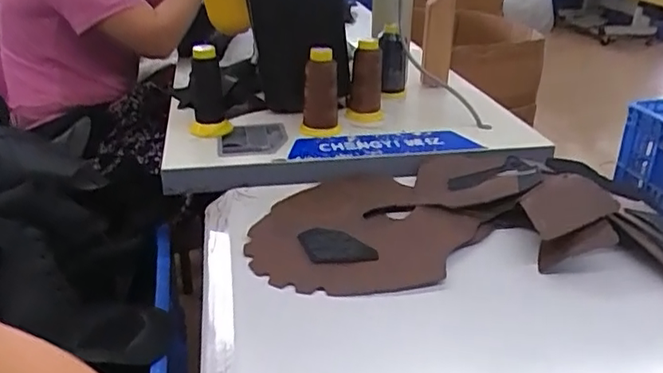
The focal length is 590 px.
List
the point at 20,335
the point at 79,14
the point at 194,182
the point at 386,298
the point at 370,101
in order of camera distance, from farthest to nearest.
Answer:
1. the point at 79,14
2. the point at 370,101
3. the point at 194,182
4. the point at 386,298
5. the point at 20,335

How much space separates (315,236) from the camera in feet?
1.955

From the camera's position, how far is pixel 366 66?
825 mm

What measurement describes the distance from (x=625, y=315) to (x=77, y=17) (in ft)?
2.969

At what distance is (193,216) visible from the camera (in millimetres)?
1093

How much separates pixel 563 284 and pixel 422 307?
0.468 ft

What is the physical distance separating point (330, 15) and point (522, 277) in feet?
1.411

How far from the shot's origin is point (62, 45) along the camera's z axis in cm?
106.9

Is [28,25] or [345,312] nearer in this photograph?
[345,312]

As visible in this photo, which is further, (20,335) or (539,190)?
(539,190)

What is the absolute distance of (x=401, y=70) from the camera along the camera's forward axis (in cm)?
90.9

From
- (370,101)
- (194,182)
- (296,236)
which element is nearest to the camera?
(296,236)

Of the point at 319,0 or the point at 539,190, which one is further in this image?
the point at 319,0

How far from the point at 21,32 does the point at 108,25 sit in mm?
147

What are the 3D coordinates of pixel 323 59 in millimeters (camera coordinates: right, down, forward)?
(-10, -166, 763)

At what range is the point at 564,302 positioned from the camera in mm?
546

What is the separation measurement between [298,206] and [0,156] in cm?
40.0

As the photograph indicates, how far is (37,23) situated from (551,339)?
992 mm

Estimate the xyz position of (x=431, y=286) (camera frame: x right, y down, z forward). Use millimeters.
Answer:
(93, 93, 542)

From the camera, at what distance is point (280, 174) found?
0.723m

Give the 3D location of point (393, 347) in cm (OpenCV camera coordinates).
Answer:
(5.6, 14.7, 53.5)

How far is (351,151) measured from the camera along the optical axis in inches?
29.83

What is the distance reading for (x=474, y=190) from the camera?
0.655 meters
